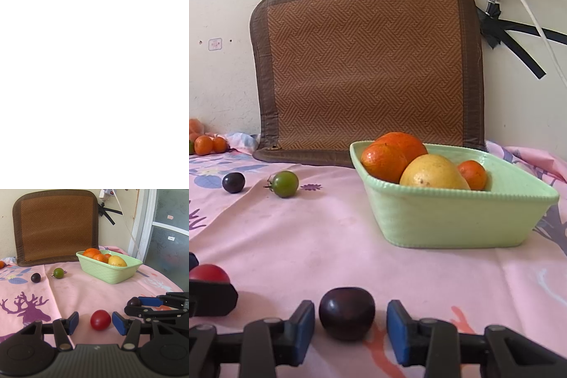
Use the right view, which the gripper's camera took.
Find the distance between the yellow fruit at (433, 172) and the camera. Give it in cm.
22.1 centimetres
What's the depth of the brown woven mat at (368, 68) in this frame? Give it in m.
0.449 metres
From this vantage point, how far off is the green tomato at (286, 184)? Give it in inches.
12.3 inches
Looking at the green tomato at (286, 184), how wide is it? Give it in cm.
3.1 centimetres
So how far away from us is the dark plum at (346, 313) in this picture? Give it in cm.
14.8 centimetres
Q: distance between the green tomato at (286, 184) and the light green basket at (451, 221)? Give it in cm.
17.5 centimetres
